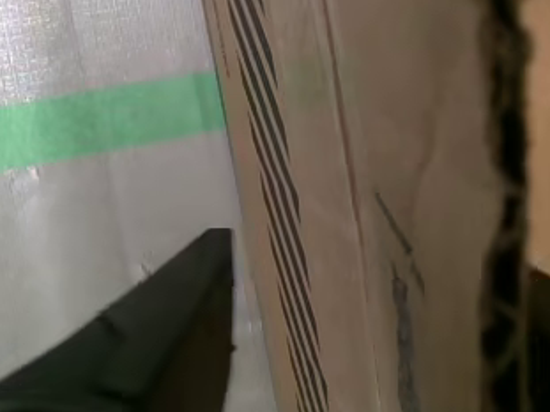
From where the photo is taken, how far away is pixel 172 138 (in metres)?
0.16

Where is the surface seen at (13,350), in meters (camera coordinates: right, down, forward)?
(-0.059, 0.032, 0.159)

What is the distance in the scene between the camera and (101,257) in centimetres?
16.1

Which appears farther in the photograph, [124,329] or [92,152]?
[92,152]

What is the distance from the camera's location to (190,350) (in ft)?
0.23

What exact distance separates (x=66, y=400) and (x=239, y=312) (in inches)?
4.60

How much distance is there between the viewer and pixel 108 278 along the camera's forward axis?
0.16 m

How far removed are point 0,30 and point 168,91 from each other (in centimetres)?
3.8

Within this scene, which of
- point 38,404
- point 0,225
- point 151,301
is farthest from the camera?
point 0,225

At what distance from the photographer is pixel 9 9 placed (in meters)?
0.15

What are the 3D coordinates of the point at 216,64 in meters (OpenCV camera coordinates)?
(-0.013, -0.032, 0.155)

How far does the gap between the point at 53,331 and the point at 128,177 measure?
3.9 centimetres

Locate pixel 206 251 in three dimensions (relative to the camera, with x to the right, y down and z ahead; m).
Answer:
(-0.009, 0.006, 0.094)

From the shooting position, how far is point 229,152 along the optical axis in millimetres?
164

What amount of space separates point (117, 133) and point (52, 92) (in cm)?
1.7

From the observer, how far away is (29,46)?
148mm

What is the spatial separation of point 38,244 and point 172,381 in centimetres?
10.3

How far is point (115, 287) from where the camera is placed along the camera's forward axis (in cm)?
16.3

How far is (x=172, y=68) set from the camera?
0.514 feet

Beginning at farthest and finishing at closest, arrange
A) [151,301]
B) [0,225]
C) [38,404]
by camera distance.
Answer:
1. [0,225]
2. [151,301]
3. [38,404]

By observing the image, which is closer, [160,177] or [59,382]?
[59,382]

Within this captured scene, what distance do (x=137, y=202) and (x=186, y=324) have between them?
9.3 cm
